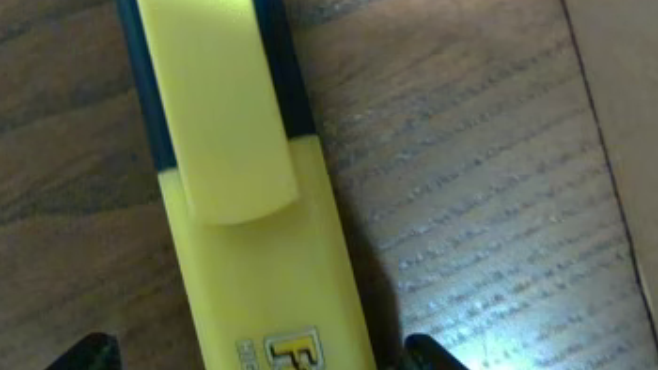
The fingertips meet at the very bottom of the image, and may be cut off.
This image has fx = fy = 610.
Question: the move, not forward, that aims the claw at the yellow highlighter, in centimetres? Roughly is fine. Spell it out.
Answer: Left zero centimetres, up three centimetres.

